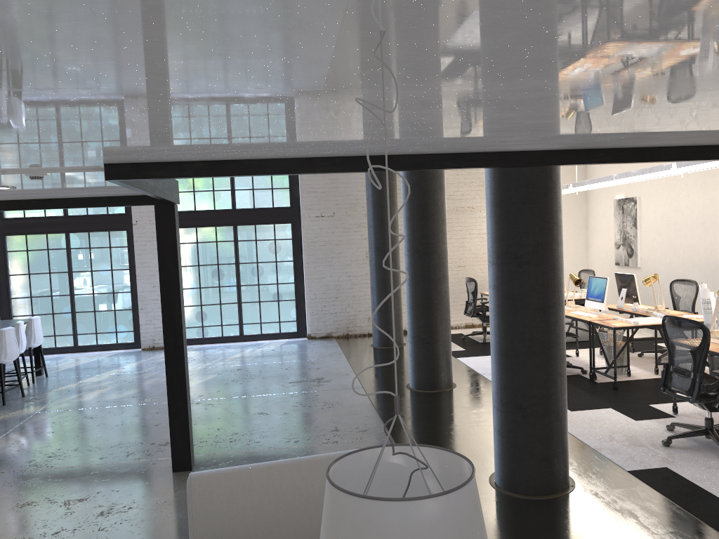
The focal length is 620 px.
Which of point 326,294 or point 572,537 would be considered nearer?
point 572,537

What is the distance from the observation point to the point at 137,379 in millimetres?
8853

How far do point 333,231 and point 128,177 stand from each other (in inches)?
336

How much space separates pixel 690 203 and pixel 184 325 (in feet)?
25.0

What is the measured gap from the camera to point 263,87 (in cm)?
175

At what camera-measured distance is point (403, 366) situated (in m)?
8.86

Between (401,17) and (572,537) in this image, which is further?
(572,537)

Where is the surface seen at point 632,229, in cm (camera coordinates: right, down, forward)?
(465, -84, 1062)

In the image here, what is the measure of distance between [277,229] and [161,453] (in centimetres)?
672

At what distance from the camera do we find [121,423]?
6638 mm

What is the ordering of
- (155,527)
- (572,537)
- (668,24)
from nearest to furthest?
(668,24) < (572,537) < (155,527)

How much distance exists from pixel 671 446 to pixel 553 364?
5.68ft

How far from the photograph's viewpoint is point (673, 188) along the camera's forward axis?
31.2 feet

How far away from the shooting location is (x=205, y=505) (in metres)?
2.80

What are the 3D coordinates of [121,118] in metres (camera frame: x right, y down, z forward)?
(-0.80, -0.54, 2.08)

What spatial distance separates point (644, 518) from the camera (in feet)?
12.9

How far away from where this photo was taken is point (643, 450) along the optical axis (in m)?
5.11

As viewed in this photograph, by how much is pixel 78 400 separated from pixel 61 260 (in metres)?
4.50

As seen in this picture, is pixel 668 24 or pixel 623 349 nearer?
pixel 668 24

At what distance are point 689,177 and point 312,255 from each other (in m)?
6.33

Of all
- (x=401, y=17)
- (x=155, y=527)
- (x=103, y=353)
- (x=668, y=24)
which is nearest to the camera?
(x=401, y=17)

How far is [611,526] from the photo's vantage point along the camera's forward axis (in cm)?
384

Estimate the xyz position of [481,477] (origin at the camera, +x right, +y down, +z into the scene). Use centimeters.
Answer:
(92, 150, 471)
